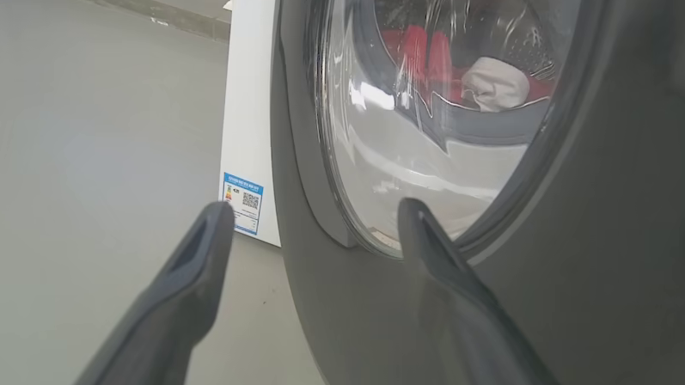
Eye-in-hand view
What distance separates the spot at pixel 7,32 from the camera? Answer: ~99.5 cm
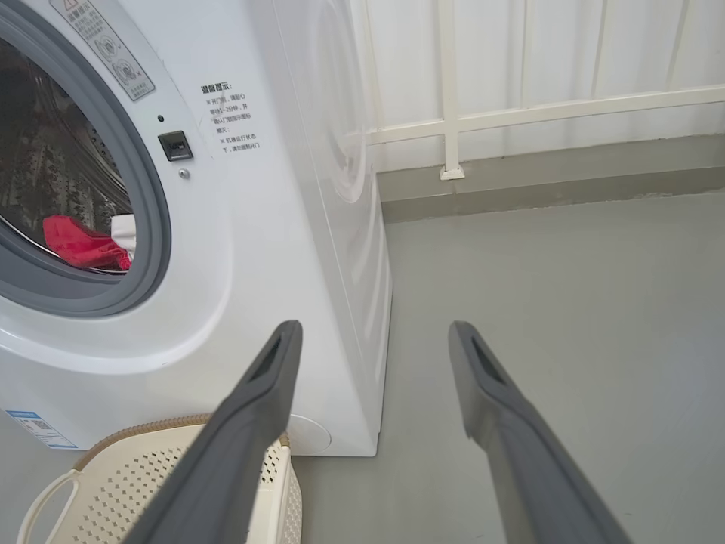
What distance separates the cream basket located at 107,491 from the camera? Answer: ~46.5 cm
